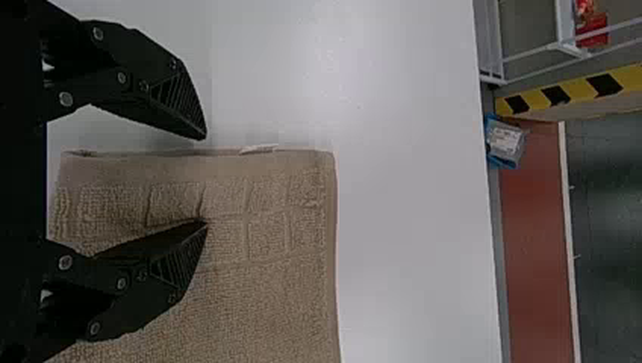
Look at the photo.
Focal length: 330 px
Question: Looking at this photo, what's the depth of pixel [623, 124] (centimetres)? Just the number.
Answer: 322.6

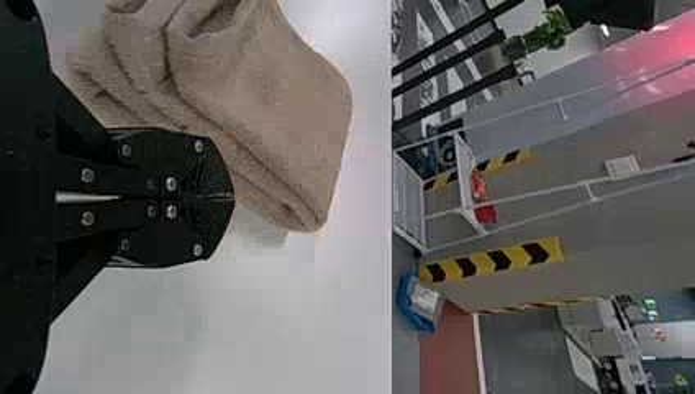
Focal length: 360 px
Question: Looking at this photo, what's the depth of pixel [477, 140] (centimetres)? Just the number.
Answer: 237.6

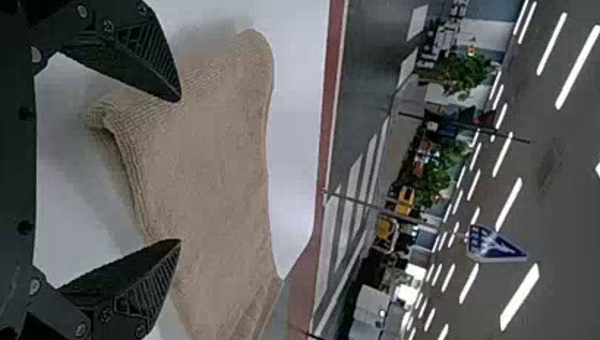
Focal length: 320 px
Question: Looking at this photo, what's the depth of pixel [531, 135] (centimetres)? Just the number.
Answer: 618.9

